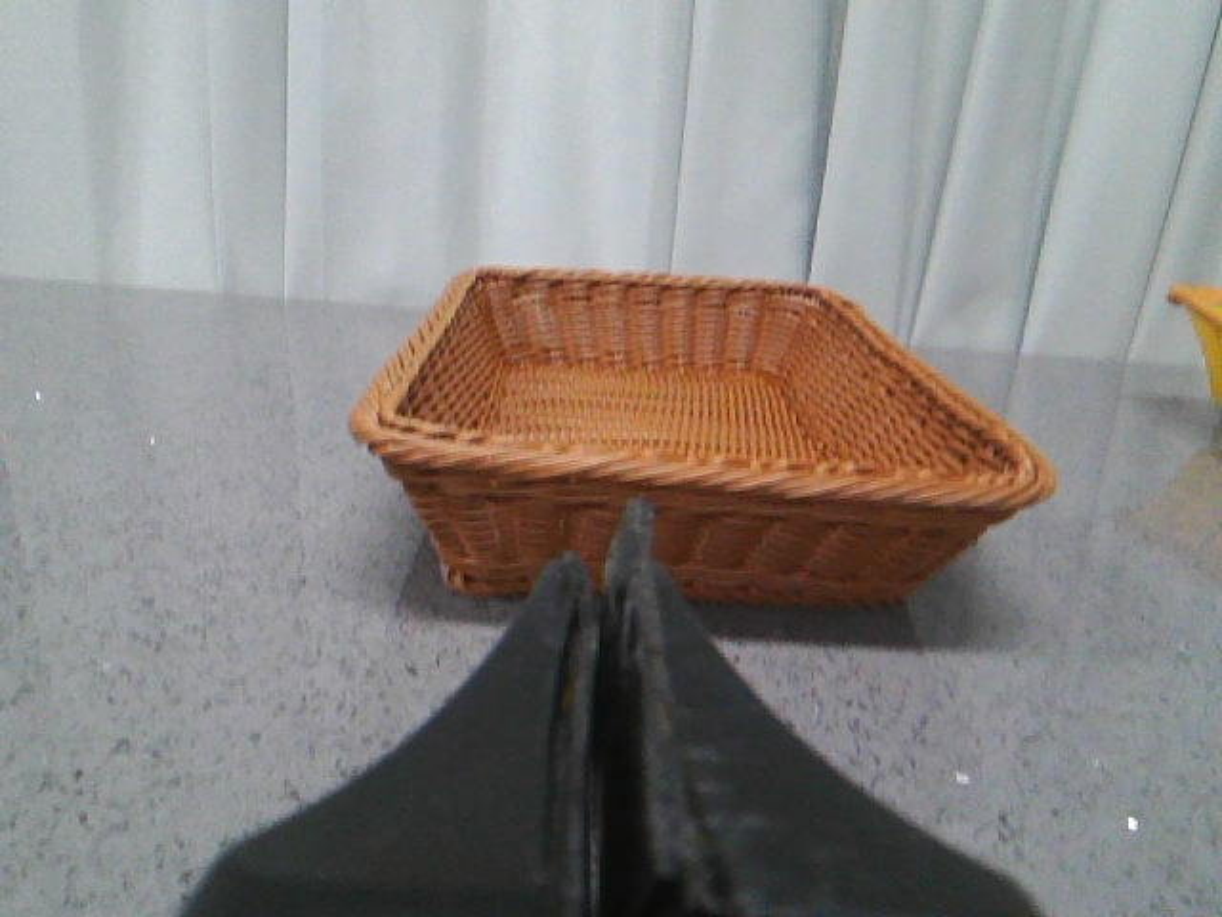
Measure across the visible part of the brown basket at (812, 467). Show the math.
Real span ≈ 23.8 cm
Edge pixels: (351, 427), (1029, 446)
Span in pixels = √((1029 − 351)² + (446 − 427)²) = 678 px
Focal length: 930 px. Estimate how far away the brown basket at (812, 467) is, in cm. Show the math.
Distance = focal length × real span ÷ span in pixels = 930 × 23.8 ÷ 678 = 32.6 cm
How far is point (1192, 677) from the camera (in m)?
0.326
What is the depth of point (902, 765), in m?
0.269
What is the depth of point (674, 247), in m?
0.772
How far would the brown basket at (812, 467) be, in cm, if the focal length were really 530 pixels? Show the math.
Distance = focal length × real span ÷ span in pixels = 530 × 23.8 ÷ 678 = 18.6 cm
